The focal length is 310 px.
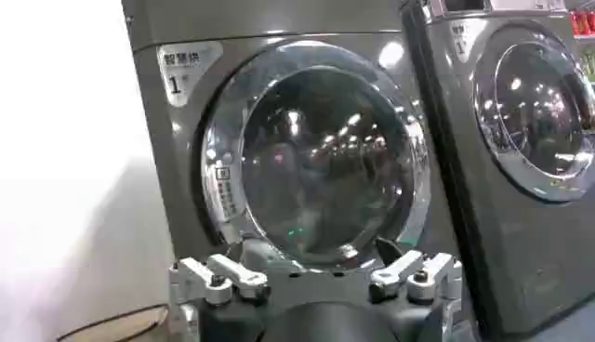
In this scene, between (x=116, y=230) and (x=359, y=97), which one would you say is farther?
(x=116, y=230)

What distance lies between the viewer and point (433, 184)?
2.648ft

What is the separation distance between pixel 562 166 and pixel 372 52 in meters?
0.720

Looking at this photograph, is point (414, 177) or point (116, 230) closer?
point (414, 177)

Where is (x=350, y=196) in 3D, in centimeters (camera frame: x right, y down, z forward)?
(12.6, 5.2, 73.6)

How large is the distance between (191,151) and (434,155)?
0.636 m

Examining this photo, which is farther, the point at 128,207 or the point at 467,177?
the point at 128,207

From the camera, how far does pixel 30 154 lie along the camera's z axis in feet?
3.729

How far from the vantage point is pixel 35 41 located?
3.858 ft

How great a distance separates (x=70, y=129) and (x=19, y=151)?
177mm

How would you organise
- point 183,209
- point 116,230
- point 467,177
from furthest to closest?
1. point 116,230
2. point 467,177
3. point 183,209

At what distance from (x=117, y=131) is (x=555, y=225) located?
5.201 ft

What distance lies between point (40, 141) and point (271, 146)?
1031 mm

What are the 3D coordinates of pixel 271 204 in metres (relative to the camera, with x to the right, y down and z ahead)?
(-0.059, 0.065, 0.665)

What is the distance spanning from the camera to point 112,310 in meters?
1.183

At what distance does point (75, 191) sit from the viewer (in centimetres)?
118.4

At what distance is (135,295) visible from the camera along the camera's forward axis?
122.1 centimetres

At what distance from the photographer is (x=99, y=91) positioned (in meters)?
1.250

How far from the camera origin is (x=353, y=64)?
2.306ft

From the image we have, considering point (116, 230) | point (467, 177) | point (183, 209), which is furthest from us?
point (116, 230)

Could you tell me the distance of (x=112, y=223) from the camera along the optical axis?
1.221 metres

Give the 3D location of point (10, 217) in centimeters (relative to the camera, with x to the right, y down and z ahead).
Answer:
(-103.1, 15.1, 109.3)

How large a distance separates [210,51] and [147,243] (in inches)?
37.31
